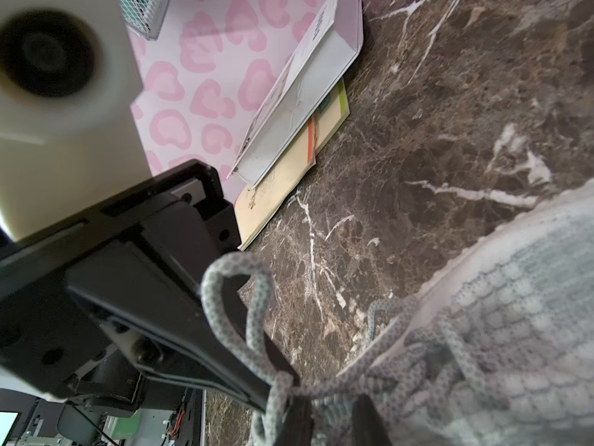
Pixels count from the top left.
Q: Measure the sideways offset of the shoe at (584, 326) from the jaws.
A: right 8.6 centimeters
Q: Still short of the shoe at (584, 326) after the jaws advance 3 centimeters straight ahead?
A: no
